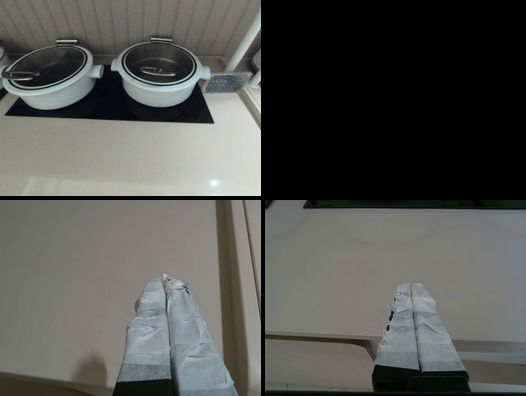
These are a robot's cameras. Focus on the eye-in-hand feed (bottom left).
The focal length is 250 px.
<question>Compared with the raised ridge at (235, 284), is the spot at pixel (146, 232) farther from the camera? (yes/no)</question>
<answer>Yes</answer>
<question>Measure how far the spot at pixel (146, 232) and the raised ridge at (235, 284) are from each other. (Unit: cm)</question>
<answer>13 cm</answer>
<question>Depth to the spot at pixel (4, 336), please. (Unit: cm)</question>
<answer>27 cm</answer>
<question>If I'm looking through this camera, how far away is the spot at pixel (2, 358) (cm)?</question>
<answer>26 cm</answer>
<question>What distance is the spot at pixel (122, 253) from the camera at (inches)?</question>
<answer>12 in</answer>
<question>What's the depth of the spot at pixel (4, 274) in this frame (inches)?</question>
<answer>12 in</answer>
